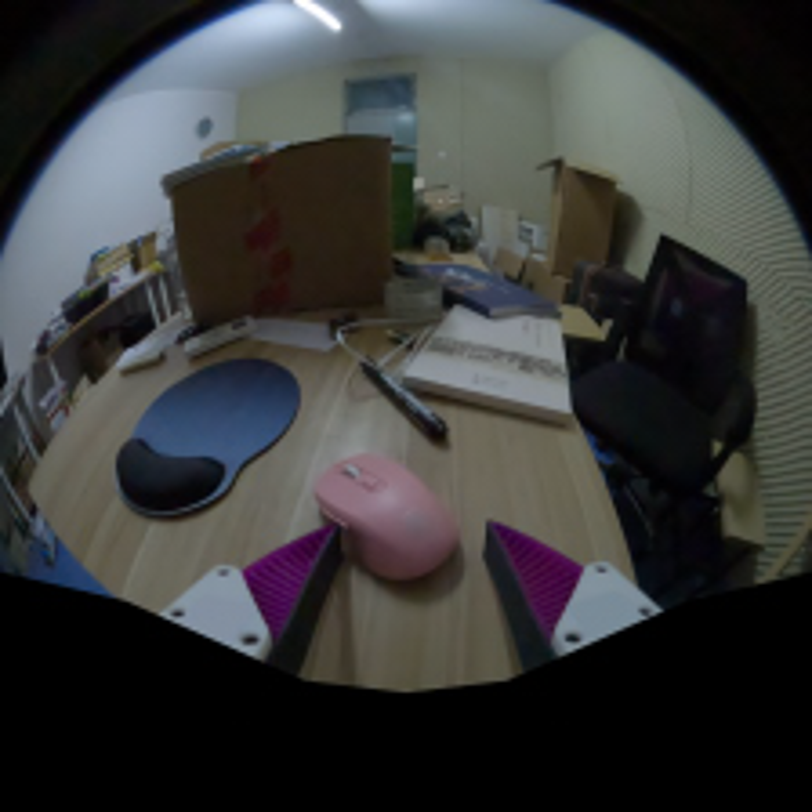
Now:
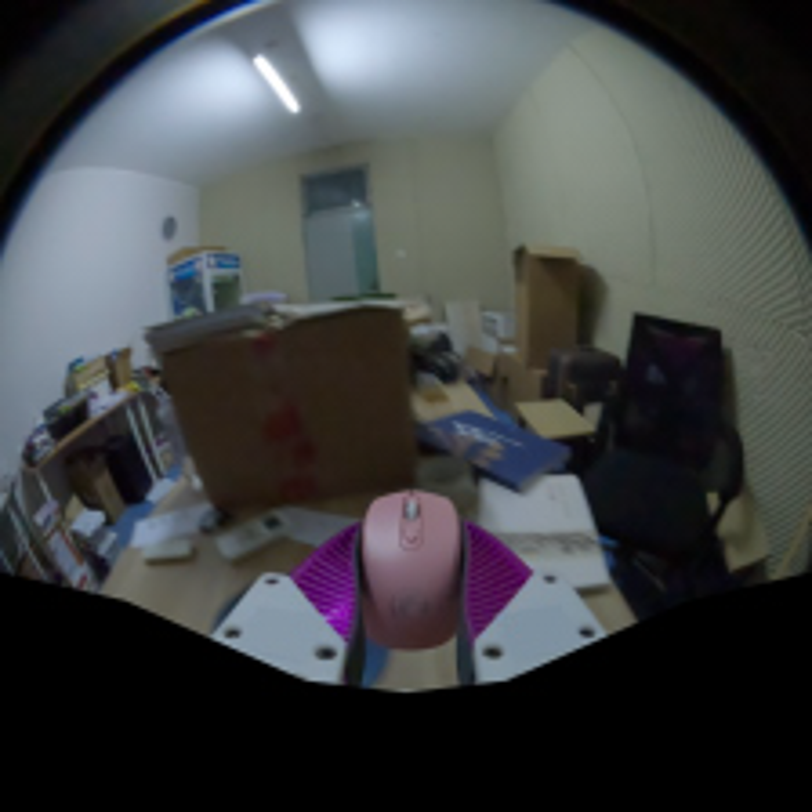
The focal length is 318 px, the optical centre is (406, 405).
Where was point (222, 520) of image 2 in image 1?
[198, 330]
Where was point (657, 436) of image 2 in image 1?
[669, 360]
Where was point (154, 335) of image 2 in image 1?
[166, 179]
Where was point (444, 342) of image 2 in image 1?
[462, 218]
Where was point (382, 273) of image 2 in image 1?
[420, 168]
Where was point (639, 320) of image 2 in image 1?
[665, 242]
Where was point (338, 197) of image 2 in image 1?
[383, 100]
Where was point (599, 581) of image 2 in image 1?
[559, 410]
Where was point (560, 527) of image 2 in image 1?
[524, 351]
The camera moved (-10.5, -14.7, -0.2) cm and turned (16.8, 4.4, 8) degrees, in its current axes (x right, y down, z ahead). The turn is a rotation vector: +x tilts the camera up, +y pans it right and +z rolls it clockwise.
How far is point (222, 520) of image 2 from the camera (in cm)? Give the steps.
In image 1: (198, 330)
Lens distortion: too large to triangulate
Depth ≈ 47.6 cm
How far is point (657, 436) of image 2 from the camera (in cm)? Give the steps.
In image 1: (669, 360)
Lens distortion: too large to triangulate
Depth ≈ 90.3 cm
